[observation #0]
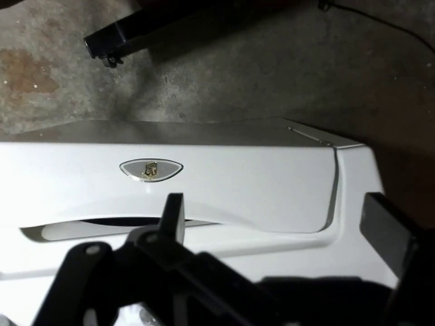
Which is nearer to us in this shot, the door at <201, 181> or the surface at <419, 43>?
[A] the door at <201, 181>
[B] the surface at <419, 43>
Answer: [A]
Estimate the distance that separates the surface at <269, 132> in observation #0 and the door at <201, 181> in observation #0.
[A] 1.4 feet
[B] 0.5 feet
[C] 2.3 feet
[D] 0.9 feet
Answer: [D]
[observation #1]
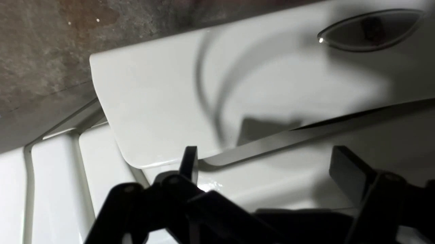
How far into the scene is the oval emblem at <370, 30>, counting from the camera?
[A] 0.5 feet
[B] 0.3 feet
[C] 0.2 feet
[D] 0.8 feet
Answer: [D]
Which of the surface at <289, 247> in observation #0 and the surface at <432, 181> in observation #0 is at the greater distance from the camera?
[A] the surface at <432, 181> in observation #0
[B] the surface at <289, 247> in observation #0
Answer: [A]
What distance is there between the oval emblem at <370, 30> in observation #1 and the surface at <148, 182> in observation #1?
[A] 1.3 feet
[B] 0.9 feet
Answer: [B]
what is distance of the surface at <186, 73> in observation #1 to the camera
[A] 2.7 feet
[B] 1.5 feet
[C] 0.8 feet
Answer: [C]
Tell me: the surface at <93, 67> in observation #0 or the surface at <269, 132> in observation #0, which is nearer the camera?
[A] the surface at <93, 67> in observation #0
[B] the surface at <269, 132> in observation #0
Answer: [B]
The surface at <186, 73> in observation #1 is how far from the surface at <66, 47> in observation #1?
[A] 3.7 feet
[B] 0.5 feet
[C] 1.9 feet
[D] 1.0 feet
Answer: [A]
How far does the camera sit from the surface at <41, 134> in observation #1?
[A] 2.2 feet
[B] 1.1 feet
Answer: [B]
